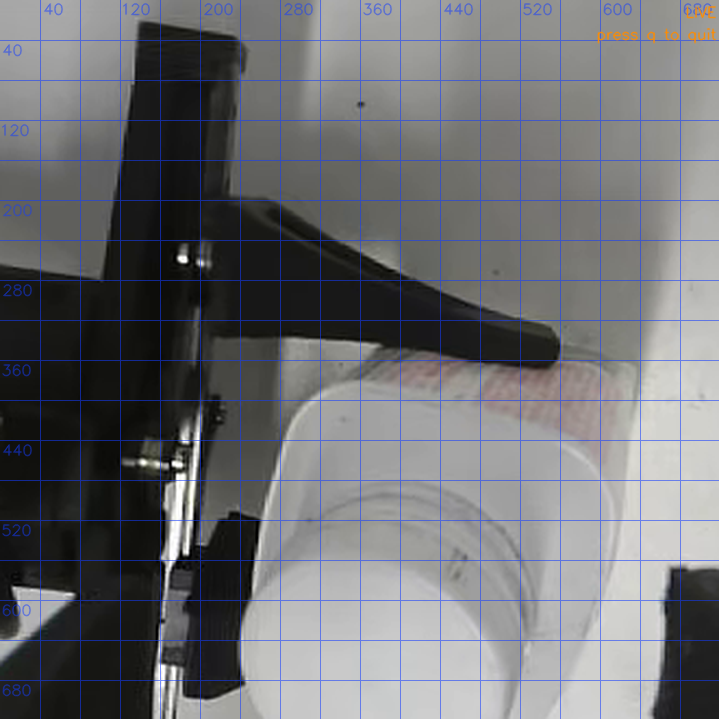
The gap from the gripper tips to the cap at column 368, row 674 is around 2 centimetres.
